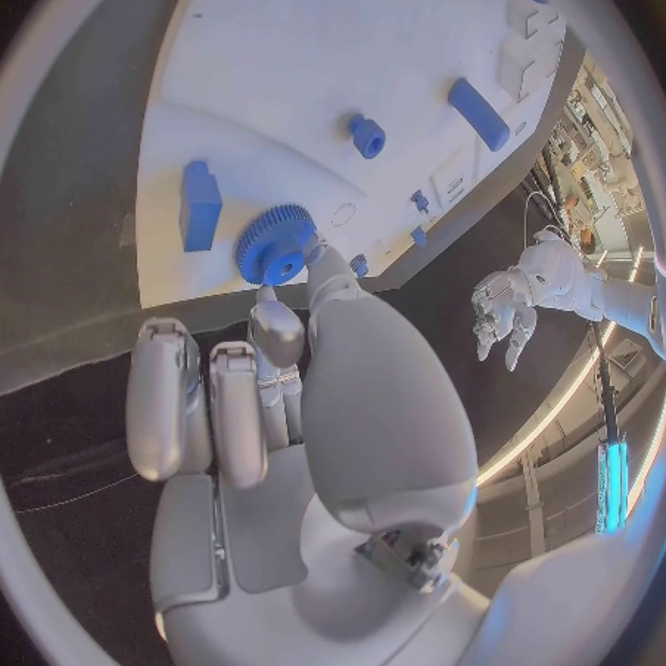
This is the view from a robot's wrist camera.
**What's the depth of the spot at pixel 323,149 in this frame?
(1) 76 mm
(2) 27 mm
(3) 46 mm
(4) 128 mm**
1

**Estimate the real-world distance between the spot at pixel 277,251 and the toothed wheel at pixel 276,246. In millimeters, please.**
3 mm

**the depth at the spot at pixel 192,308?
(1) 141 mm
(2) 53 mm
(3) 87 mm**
1

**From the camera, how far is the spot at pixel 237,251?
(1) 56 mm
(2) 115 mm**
2

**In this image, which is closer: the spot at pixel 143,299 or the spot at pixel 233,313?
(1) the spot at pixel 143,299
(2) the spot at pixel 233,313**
1

